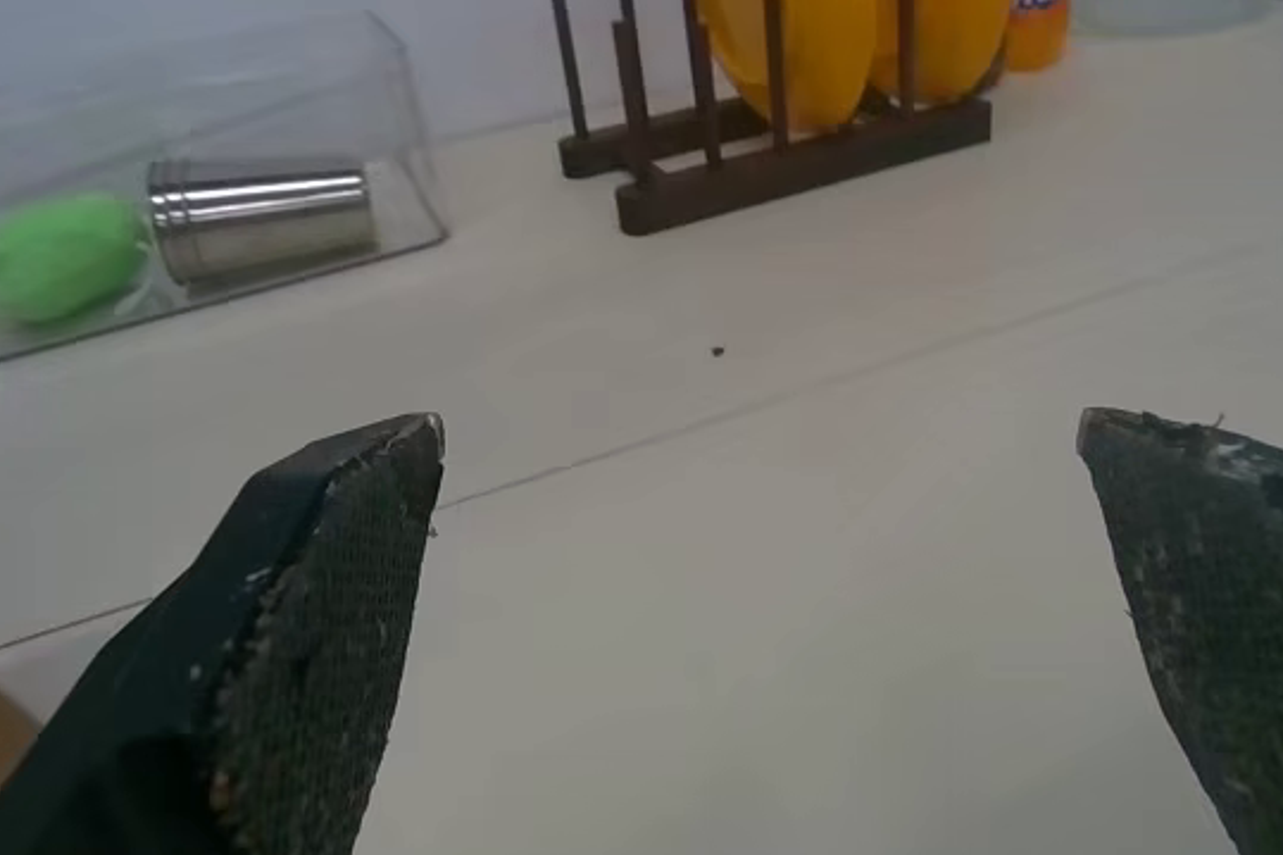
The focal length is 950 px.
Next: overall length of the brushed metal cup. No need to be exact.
~0.10m
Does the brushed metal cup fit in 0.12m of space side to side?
yes
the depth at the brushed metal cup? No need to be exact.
~0.43m
